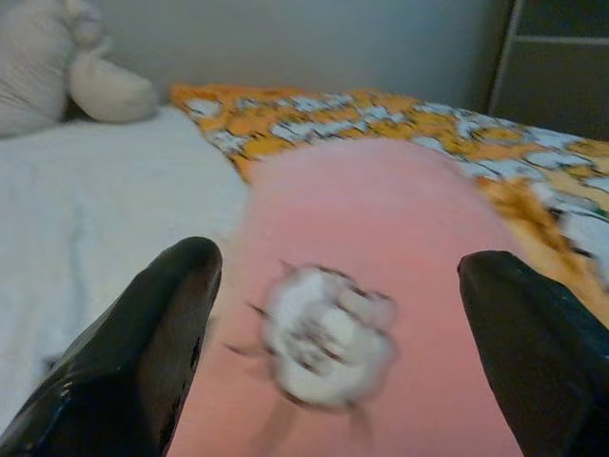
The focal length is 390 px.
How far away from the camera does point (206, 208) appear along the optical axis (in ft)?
1.933

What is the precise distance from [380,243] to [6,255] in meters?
0.465

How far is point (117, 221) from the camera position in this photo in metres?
0.546

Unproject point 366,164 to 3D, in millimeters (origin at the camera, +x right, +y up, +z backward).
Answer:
(53, 58, -337)

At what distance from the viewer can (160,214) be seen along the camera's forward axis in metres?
0.567

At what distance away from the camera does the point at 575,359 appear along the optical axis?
0.061 meters

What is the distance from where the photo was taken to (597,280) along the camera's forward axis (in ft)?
1.131

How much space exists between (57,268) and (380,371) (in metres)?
0.416

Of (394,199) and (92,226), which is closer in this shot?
(394,199)

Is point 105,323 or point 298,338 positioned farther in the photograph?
point 298,338

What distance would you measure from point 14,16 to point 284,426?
1.112 metres

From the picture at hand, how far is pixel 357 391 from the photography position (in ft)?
0.613

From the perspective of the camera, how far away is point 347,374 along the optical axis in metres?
0.192

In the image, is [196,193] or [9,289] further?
[196,193]

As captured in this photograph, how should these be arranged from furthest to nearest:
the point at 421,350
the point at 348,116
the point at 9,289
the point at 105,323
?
1. the point at 348,116
2. the point at 9,289
3. the point at 421,350
4. the point at 105,323

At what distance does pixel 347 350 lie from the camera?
0.199 meters

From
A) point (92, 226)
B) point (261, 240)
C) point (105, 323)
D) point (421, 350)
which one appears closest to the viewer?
point (105, 323)

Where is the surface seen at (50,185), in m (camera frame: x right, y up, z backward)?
(-0.429, 0.077, -0.641)

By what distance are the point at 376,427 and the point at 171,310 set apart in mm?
145

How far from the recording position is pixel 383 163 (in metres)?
0.340

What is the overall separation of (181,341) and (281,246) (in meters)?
0.179

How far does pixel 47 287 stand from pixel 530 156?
0.858 metres

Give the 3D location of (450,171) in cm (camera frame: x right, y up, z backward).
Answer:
(13.1, 5.3, -34.6)
